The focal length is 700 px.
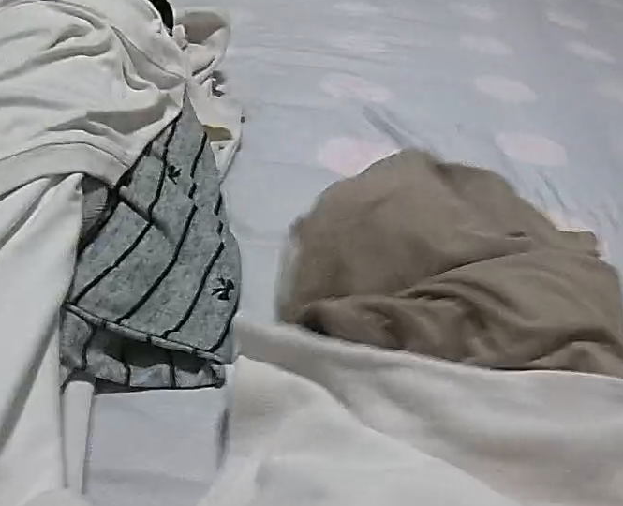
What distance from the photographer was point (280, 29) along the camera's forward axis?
2.760 ft

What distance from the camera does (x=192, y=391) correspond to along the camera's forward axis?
36.6cm

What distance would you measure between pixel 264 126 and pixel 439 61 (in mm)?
281

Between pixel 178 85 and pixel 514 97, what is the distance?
385 millimetres

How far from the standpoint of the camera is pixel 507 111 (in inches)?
27.53

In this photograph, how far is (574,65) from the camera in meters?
0.856

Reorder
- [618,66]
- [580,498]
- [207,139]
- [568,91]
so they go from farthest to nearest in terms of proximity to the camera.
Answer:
[618,66], [568,91], [207,139], [580,498]

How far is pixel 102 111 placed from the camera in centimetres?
42.3

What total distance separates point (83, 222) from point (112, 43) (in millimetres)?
149

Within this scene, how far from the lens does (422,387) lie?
0.919 ft

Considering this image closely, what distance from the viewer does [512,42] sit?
0.892 m

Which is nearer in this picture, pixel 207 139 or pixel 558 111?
pixel 207 139

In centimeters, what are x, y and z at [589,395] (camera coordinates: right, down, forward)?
(11.5, 5.6, 26.8)

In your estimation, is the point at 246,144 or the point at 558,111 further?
the point at 558,111

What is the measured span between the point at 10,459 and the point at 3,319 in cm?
6.7

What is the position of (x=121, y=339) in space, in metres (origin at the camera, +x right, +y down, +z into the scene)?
(-0.104, 0.044, 0.370)

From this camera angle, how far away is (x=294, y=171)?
55.9cm

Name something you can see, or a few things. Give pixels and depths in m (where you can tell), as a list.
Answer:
- bed [543,59]: 0.859 m
- white garment [450,453]
- brown garment [450,265]
